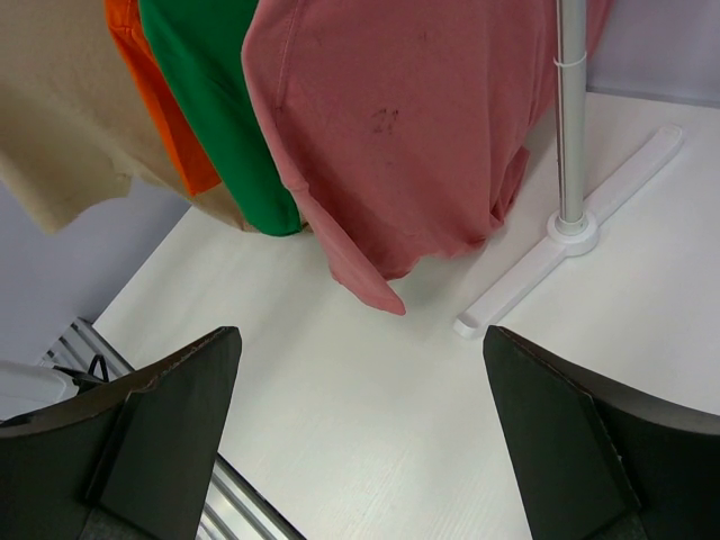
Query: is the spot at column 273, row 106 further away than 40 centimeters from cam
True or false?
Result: false
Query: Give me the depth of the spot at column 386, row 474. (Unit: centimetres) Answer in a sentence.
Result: From where the picture was taken, the spot at column 386, row 474 is about 47.9 centimeters away.
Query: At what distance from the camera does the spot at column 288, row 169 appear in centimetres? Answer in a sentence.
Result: The distance between the lens and the spot at column 288, row 169 is 29.2 centimeters.
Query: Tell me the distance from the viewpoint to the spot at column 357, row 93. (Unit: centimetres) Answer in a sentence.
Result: Seen from the camera, the spot at column 357, row 93 lies at a depth of 30.5 centimeters.
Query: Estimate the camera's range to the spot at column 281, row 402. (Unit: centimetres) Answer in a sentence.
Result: Looking through the camera, the spot at column 281, row 402 is about 56.9 centimeters away.
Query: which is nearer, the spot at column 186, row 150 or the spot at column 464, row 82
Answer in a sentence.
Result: Of the spot at column 186, row 150 and the spot at column 464, row 82, the lower depth value goes to the spot at column 464, row 82.
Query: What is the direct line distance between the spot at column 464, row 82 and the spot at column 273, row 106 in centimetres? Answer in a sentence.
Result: The spot at column 464, row 82 and the spot at column 273, row 106 sit about 17.9 centimeters from each other.
